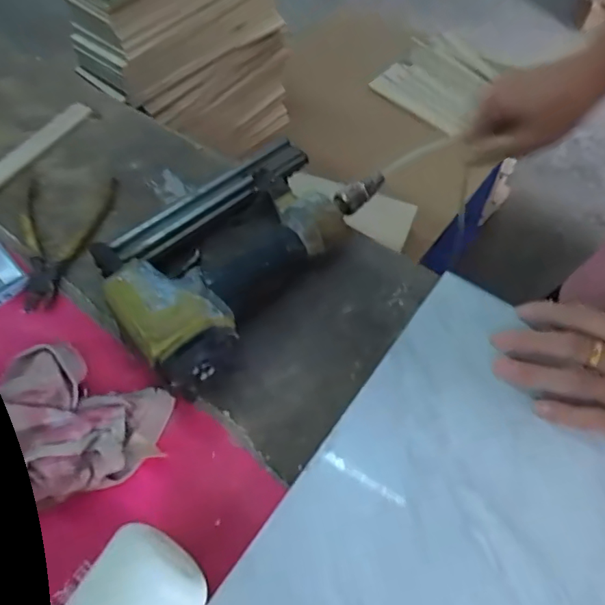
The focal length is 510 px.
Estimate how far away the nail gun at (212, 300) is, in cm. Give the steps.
Opposite edges: (378, 174), (184, 391)
Real size parallel to the image plane: about 24.4 cm
Size in pixels = sqrt((378 - 184)^2 + (391 - 174)^2) = 291 px
Distance from the camera = focal length * real size / size in pixels = 510 * 24.4 / 291 = 42.8 cm
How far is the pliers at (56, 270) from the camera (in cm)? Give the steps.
Opposite edges: (34, 179), (34, 311)
Real size parallel to the image plane: about 11.8 cm
Size in pixels = 311 - 179 = 132 px
Distance from the camera = focal length * real size / size in pixels = 510 * 11.8 / 132 = 45.6 cm
